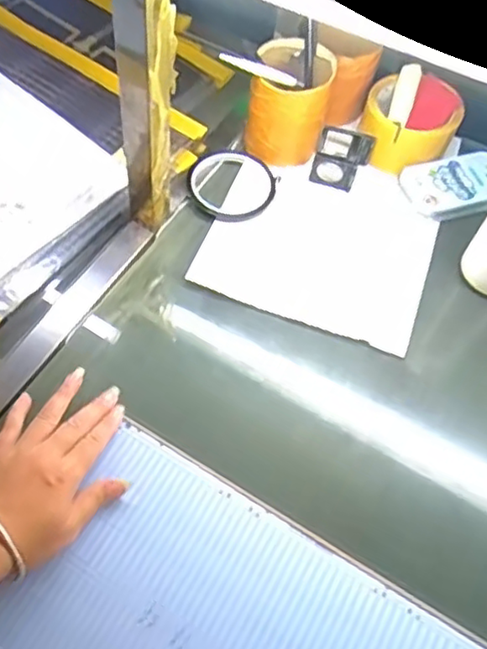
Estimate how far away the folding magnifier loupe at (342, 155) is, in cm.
66.2
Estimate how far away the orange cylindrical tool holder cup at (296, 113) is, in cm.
65.6
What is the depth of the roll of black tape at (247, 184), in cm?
66.4
